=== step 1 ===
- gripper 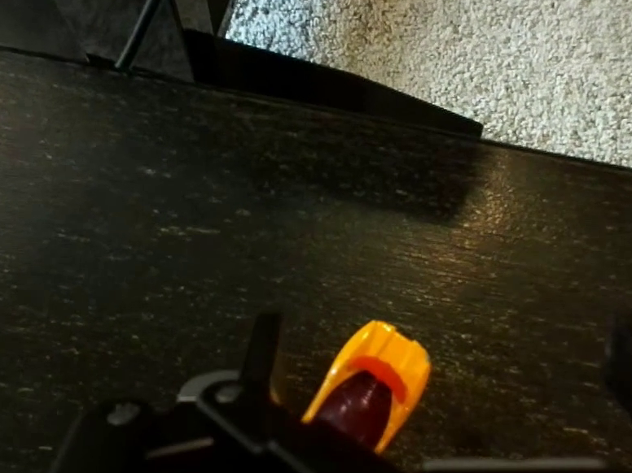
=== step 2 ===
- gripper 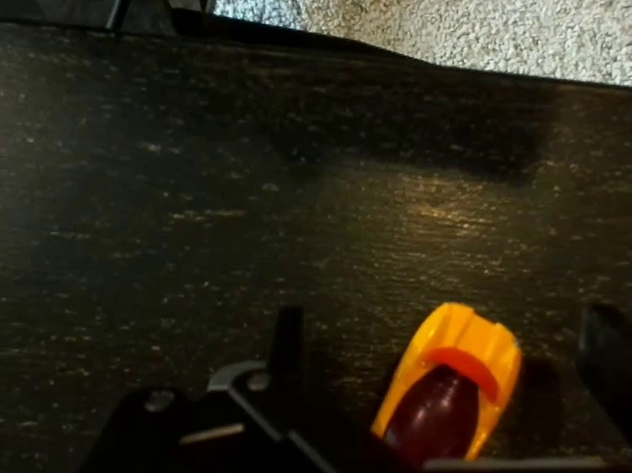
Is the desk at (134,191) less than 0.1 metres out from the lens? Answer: nope
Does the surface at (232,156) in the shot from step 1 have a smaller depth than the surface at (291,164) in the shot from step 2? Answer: nope
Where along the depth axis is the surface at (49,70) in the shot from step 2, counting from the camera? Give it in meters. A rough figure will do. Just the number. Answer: 0.20
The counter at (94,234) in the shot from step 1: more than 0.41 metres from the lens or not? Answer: nope
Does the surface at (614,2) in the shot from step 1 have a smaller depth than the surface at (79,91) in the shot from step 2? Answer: nope
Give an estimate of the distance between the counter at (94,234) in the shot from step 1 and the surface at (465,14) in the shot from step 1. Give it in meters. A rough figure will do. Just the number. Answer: 0.67
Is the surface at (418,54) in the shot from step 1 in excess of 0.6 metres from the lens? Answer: yep
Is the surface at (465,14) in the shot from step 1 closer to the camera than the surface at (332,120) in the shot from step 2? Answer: nope
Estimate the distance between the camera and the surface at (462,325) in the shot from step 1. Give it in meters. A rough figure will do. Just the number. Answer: 0.22
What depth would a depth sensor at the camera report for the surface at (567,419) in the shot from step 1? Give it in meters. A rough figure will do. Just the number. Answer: 0.21
